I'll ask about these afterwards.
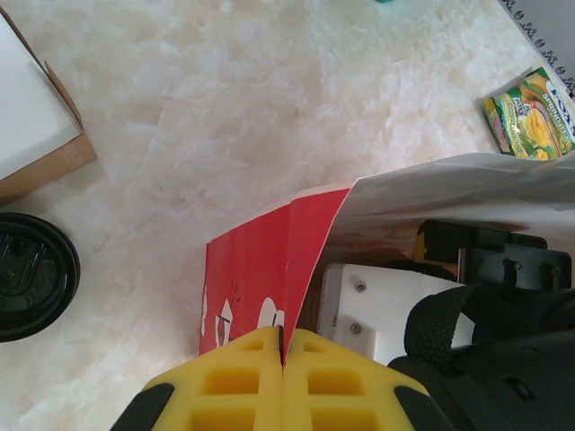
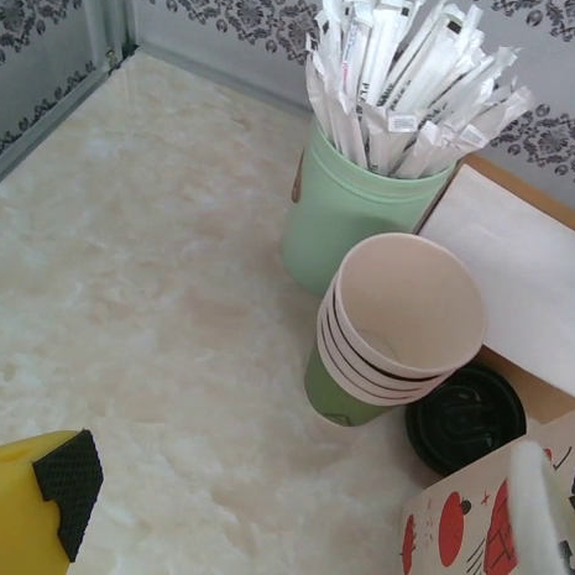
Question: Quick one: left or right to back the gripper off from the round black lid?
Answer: left

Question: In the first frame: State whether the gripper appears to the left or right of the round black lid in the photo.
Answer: right

